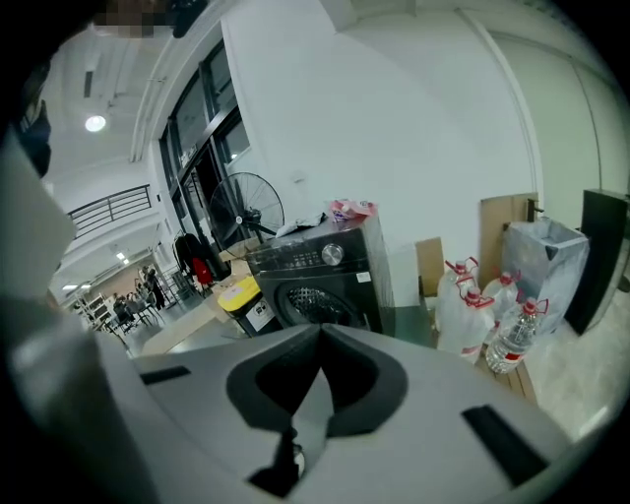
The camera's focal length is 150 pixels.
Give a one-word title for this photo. Workspace
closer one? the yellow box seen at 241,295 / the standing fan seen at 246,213 The yellow box.
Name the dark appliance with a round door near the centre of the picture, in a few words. A front-loading washing machine
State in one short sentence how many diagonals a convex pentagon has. A convex pentagon has five diagonals.
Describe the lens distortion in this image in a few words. Strong fisheye with dark, curved edges
